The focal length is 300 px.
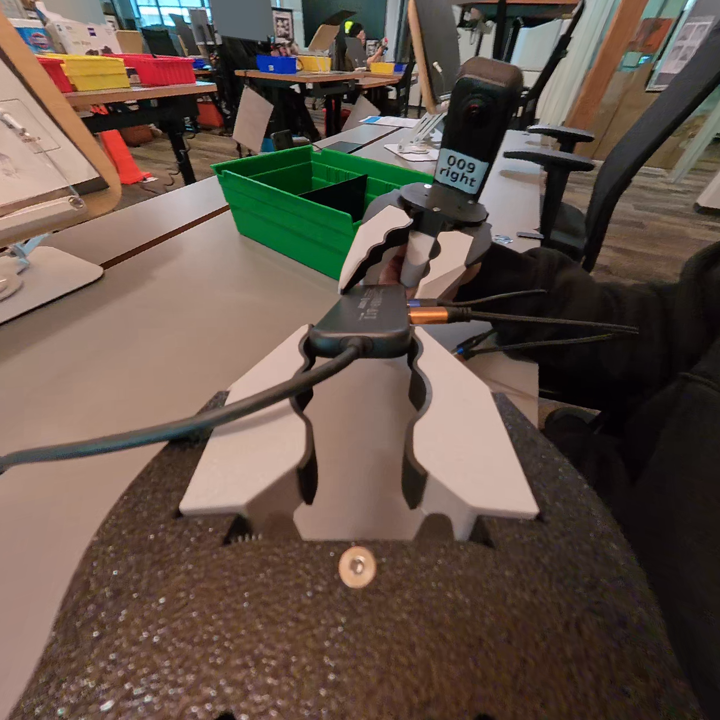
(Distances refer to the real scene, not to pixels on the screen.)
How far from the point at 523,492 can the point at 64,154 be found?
525 millimetres

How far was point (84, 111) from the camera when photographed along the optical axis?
1416 millimetres

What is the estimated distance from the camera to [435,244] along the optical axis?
0.22 m

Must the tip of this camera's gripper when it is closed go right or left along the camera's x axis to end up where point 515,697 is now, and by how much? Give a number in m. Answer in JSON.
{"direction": "right", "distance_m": 0.019}

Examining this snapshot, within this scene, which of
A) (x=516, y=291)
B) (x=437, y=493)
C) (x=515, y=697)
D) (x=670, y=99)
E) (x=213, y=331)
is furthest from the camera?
(x=670, y=99)

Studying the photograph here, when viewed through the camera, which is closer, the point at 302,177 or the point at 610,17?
the point at 302,177

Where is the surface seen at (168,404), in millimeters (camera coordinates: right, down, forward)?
(-176, 41, 278)

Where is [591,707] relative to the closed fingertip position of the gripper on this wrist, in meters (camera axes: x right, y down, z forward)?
(0.029, 0.057, -0.115)

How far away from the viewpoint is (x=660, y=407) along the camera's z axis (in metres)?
0.26

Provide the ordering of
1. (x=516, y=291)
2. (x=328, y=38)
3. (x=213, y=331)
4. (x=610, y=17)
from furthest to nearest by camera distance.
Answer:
(x=610, y=17) → (x=328, y=38) → (x=213, y=331) → (x=516, y=291)

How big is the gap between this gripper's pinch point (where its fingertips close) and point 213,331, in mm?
261

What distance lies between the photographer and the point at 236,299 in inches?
15.57

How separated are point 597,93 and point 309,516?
4356mm

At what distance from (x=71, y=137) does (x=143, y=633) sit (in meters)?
0.52

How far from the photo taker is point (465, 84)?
0.20 meters

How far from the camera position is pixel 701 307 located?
28.8cm

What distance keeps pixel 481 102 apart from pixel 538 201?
65.4cm

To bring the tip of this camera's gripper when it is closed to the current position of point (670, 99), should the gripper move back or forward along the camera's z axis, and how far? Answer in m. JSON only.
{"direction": "forward", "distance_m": 0.727}

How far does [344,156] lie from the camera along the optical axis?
1.760 feet

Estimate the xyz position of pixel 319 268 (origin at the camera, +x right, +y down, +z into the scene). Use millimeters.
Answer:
(-59, -134, 442)

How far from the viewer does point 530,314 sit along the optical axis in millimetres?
325

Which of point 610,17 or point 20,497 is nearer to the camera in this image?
point 20,497

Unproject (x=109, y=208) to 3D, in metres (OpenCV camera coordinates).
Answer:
(-0.310, -0.187, 0.374)

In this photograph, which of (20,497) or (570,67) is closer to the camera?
(20,497)

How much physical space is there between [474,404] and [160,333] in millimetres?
367

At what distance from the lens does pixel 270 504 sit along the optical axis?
0.07 metres

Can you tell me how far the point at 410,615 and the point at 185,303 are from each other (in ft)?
1.39
